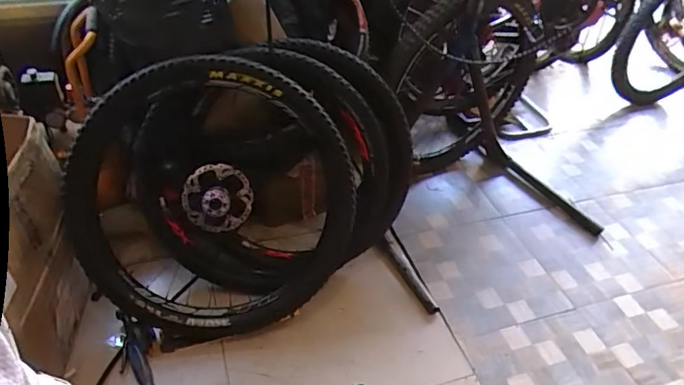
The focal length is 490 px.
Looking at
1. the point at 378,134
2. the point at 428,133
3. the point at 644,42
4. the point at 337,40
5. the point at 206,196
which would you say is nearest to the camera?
the point at 206,196

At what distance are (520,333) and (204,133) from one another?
3.358 ft

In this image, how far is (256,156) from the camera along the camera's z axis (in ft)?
4.567

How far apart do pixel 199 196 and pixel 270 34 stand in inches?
19.19

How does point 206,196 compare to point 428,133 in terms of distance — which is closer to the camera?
point 206,196

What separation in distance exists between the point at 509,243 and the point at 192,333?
1.027 meters

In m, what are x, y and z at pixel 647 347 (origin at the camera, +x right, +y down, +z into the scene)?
(0.842, 0.427, 1.360)

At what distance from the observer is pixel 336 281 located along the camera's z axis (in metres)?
1.455

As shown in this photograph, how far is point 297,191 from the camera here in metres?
1.497

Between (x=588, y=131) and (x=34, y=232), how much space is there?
2150mm

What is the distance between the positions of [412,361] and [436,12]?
3.189ft

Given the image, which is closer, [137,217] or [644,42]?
[137,217]

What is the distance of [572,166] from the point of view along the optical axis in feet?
6.505

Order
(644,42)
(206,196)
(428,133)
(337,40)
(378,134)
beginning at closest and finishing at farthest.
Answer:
(206,196) → (378,134) → (337,40) → (428,133) → (644,42)

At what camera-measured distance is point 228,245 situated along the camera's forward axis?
4.582 feet

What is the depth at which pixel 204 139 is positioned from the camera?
133.7cm

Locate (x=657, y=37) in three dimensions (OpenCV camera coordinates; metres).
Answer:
(1.454, -0.712, 2.267)

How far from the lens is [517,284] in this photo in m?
1.490

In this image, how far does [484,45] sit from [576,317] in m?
0.961

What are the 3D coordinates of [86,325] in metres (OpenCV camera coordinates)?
(-0.654, 0.338, 1.259)

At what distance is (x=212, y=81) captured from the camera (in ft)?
3.757

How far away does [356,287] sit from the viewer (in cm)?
144.6
